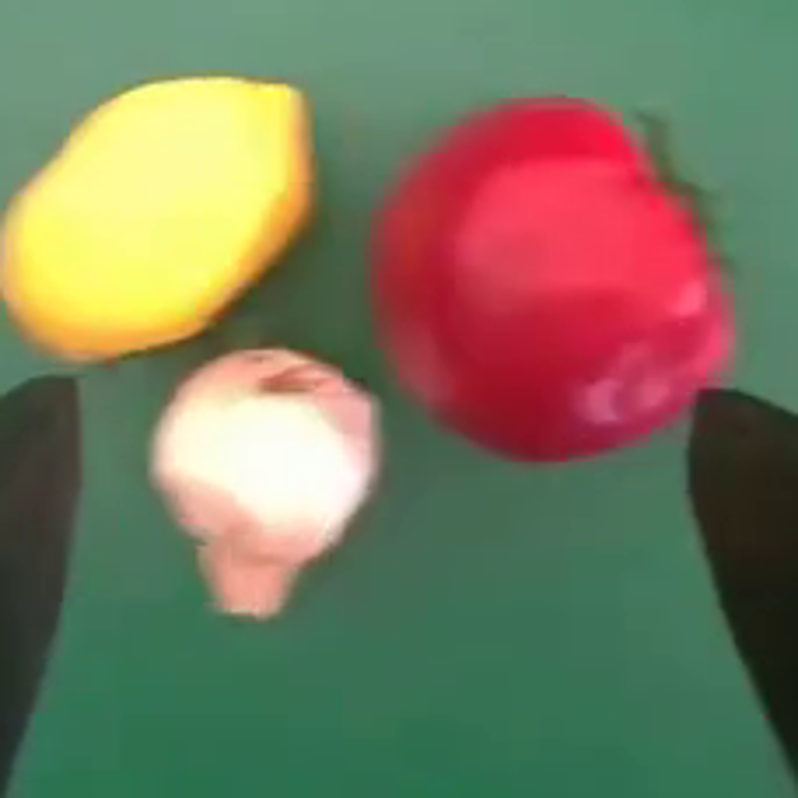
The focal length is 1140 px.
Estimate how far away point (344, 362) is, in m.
0.256
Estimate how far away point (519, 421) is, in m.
0.201
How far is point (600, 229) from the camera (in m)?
0.197
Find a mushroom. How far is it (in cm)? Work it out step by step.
Pixel: (260, 463)
Edges: (192, 542), (339, 368)
Size in pixels = √((339 − 192)² + (542 − 368)²) = 228 px
Physical size ≈ 4.5 cm
Depth = focal length × physical size ÷ size in pixels = 1140 × 4.5 ÷ 228 = 22.5 cm
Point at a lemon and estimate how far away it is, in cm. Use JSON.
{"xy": [155, 215], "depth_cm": 21.3}
